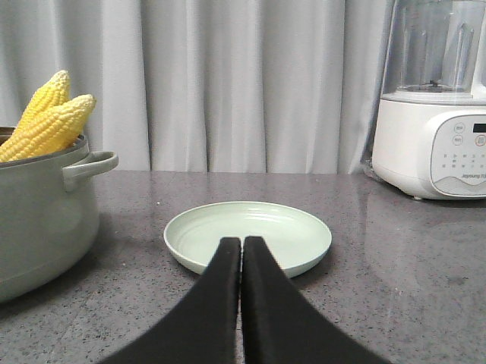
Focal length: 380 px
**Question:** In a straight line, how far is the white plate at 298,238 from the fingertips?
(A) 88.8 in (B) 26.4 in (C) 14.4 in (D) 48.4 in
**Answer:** C

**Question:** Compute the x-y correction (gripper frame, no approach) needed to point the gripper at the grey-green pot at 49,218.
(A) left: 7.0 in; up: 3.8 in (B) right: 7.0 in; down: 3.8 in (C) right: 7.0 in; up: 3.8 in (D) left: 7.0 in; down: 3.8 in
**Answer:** D

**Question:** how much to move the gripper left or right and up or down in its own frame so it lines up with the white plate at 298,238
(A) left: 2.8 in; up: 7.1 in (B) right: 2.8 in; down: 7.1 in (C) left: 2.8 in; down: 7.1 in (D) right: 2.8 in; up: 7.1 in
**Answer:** B

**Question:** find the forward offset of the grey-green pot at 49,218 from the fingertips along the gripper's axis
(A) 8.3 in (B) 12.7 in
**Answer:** A

